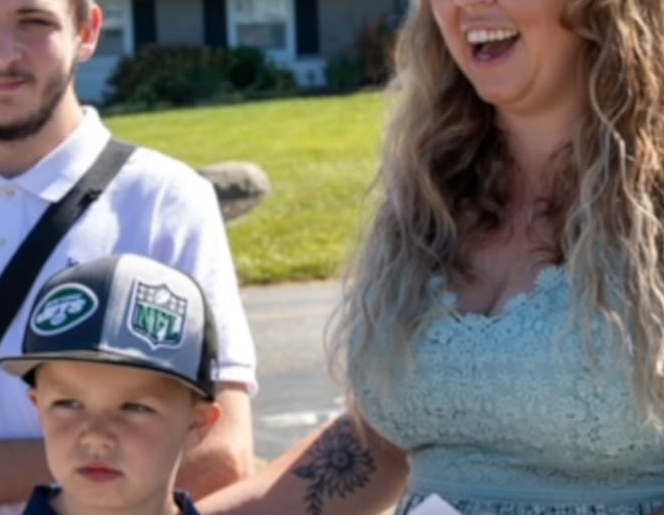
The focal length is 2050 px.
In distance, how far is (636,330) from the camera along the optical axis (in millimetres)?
2775

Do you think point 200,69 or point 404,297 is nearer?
point 404,297

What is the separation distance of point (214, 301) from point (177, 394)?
21.9 inches

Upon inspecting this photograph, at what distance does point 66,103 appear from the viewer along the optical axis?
3.38m

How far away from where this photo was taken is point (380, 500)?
3.35 m

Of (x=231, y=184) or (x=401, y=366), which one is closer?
(x=401, y=366)

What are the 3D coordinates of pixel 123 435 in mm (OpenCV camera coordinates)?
(-279, 238, 2759)

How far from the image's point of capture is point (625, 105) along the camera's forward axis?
9.52ft

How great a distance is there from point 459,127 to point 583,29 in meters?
0.36

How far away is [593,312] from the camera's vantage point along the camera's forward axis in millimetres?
2808

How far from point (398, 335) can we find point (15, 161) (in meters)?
0.76

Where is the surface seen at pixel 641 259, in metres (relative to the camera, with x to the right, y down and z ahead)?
(0.42, 0.00, 2.79)

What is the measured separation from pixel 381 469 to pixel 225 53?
110 ft

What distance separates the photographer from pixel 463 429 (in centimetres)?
295

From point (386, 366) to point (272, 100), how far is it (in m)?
30.2

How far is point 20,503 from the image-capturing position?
321 centimetres

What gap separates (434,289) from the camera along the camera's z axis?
9.90 feet

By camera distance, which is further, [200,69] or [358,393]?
[200,69]

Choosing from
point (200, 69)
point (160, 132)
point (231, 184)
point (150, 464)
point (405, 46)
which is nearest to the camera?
point (150, 464)

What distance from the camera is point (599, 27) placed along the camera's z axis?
115 inches

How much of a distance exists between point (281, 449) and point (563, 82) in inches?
266

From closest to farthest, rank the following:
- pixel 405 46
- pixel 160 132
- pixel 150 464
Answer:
pixel 150 464 < pixel 405 46 < pixel 160 132

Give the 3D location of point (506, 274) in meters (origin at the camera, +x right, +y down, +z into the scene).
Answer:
(0.26, 0.02, 3.01)
